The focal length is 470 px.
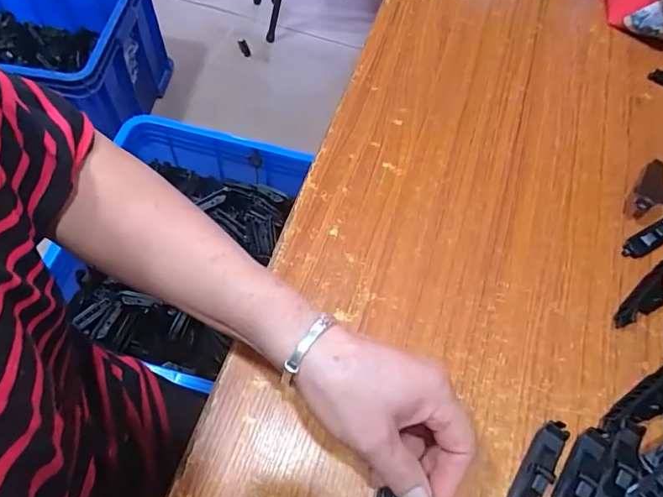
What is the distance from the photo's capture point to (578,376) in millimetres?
381

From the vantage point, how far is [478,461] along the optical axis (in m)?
0.346

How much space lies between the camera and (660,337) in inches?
15.81

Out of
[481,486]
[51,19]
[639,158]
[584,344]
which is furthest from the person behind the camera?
[51,19]

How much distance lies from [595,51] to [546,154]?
6.48 inches

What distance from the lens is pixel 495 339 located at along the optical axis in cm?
38.7

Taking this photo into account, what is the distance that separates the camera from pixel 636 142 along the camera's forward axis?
489 millimetres

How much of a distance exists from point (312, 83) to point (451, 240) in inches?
38.35

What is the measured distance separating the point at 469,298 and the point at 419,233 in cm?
7.0

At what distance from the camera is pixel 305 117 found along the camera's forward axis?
1.302 meters

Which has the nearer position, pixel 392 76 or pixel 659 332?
pixel 659 332

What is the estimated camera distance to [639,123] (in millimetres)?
502

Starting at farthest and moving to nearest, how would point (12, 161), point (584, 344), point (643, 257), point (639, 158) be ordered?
point (639, 158) → point (643, 257) → point (584, 344) → point (12, 161)

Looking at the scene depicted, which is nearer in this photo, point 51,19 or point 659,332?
point 659,332

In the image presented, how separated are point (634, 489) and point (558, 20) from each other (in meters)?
0.486

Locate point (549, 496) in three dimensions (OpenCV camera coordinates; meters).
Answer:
(0.150, 0.172, 0.339)

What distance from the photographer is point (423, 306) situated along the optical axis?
0.395 meters

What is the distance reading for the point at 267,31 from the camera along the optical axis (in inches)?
52.80

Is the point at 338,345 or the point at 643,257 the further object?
the point at 643,257

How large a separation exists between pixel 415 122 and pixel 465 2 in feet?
0.642

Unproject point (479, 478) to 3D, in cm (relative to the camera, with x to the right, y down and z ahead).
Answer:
(10.3, 16.2, 34.1)

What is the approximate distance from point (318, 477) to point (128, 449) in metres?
0.169

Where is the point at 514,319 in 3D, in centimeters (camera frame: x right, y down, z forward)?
(14.8, 5.8, 39.6)
